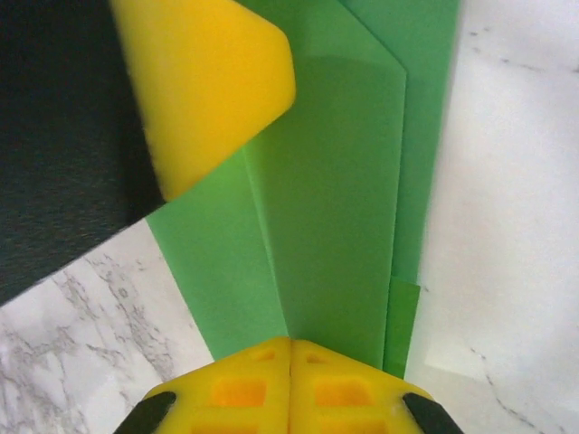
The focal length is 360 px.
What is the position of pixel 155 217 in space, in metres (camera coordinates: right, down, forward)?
(-0.046, -0.001, 0.123)

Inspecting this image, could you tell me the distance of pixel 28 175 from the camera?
0.040 m

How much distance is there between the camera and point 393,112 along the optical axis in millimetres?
77

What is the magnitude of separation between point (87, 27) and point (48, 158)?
1.6cm

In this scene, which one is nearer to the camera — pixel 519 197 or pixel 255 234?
pixel 519 197

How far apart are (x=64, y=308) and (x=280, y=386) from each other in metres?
0.148

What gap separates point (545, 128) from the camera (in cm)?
6.5

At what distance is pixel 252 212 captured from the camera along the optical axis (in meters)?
0.101

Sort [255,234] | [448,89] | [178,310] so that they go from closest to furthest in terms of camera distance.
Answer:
1. [448,89]
2. [255,234]
3. [178,310]

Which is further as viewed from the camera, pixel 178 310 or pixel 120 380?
pixel 120 380

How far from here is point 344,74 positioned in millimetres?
80

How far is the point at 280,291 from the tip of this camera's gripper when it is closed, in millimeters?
17

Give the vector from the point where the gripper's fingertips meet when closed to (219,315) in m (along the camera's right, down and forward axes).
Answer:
(-0.023, -0.006, 0.020)

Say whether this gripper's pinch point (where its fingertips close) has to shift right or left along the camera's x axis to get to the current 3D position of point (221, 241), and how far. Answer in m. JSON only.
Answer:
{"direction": "left", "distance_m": 0.021}

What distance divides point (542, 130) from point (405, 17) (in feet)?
0.116

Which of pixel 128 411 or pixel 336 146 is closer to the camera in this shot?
pixel 336 146

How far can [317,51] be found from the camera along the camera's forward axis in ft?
0.270

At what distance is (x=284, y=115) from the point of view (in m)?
0.090

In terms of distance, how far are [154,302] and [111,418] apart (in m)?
0.066

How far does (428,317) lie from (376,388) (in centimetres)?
2.2

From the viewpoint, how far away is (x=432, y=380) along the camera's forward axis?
79 millimetres

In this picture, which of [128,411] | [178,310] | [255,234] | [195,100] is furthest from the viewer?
[128,411]

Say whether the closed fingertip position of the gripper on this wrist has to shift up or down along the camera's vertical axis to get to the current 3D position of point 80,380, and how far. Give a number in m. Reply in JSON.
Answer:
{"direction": "down", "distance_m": 0.039}

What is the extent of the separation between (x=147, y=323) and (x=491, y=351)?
11.4 cm

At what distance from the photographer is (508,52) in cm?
6.7

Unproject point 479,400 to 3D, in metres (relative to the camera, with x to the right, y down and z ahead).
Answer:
(0.040, 0.038, 0.075)

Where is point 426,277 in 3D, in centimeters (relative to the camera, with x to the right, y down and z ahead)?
(3.0, 1.3, 7.9)
